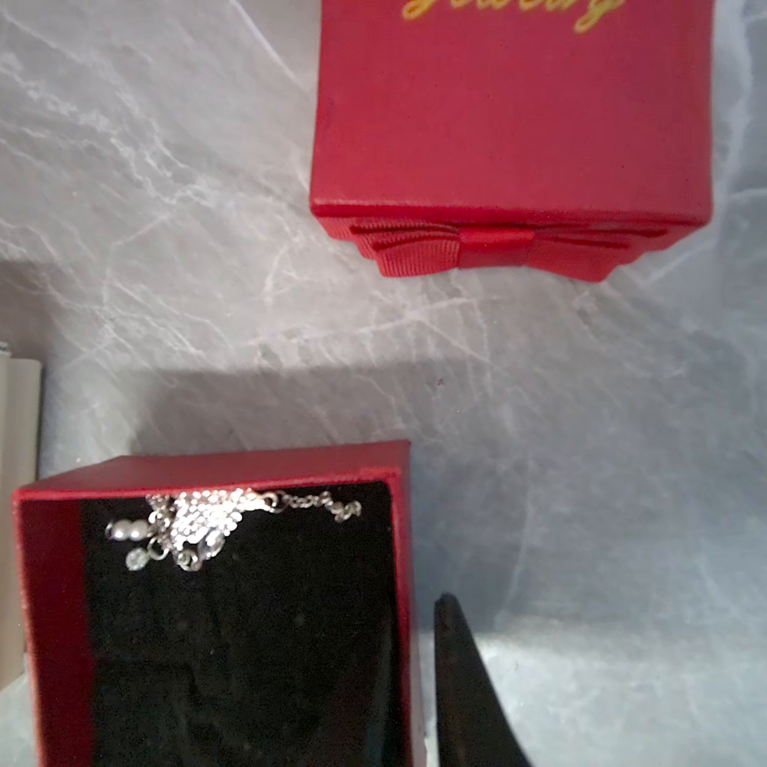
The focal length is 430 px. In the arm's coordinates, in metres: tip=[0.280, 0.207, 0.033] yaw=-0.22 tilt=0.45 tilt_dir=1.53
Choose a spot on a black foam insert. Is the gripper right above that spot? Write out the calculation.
Black foam insert: pixel (224, 648)
Where the gripper would land: (422, 573)
Gap right in the picture: about -0.044 m
Gap up in the picture: about -0.007 m
Picture right, in the arm's axes = (cos(yaw), sin(yaw)) = (cos(-0.22), sin(-0.22)) = (0.976, -0.218)
Picture up, in the arm's axes = (-sin(yaw), cos(yaw)) = (0.218, 0.976)
Move = gap right * picture right + gap up * picture up = -0.044 * (0.976, -0.218) + (-0.007) * (0.218, 0.976) = (-0.044, 0.003) m
New position = tip + move = (0.280, 0.207) + (-0.044, 0.003) = (0.236, 0.210) m
Length of the move = sqrt((-0.044)^2 + 0.003^2) = 0.044 m
Lined up (within 0.02 m)? 0.044 >= 0.02, so no
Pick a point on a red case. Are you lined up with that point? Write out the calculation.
Red case: pixel (513, 139)
Where the gripper would land: (422, 573)
Gap right in the picture: about 0.019 m
Gap up in the picture: about 0.097 m
Picture right, in the arm's axes = (cos(yaw), sin(yaw)) = (cos(-0.22), sin(-0.22)) = (0.976, -0.218)
Picture up, in the arm's axes = (-sin(yaw), cos(yaw)) = (0.218, 0.976)
Move = gap right * picture right + gap up * picture up = 0.019 * (0.976, -0.218) + 0.097 * (0.218, 0.976) = (0.040, 0.091) m
New position = tip + move = (0.280, 0.207) + (0.040, 0.091) = (0.320, 0.298) m
Length of the move = sqrt(0.040^2 + 0.091^2) = 0.099 m
Lined up (within 0.02 m)? 0.099 >= 0.02, so no
